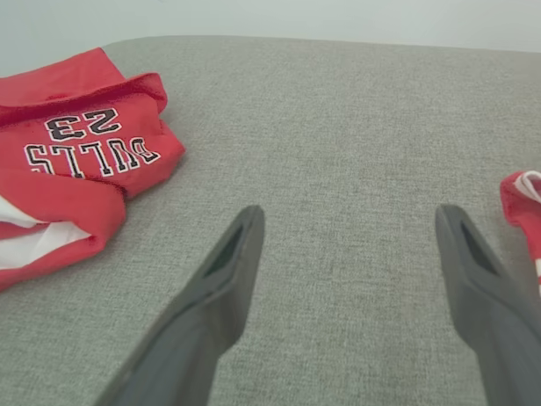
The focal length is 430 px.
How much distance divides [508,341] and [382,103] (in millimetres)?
261

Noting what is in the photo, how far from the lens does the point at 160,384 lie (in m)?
0.067

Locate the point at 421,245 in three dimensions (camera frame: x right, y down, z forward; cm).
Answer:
(7.3, 2.1, 19.9)

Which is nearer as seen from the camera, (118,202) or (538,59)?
(118,202)

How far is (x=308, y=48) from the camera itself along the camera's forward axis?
0.414 meters

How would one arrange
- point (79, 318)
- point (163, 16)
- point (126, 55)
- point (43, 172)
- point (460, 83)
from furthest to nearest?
point (163, 16) > point (126, 55) > point (460, 83) > point (43, 172) > point (79, 318)

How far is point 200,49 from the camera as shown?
43.0 centimetres

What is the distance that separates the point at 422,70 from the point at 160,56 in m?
0.245

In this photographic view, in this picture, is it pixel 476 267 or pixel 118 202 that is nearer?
pixel 476 267

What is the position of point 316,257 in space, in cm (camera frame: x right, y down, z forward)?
(2.2, 2.6, 20.4)

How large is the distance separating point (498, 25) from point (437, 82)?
0.979 feet

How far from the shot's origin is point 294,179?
0.805ft

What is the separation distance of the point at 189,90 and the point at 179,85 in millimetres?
16

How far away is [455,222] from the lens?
9.1 centimetres

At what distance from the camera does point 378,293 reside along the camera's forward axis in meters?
0.185

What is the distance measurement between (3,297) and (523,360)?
0.226m

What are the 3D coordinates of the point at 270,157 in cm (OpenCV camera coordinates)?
(0.1, -2.8, 26.5)

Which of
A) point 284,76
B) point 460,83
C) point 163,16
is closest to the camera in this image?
point 460,83

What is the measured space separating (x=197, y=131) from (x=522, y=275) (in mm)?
217

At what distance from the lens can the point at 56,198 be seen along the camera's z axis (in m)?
0.218

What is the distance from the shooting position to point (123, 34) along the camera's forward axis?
0.664m

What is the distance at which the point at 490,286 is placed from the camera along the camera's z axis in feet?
0.235
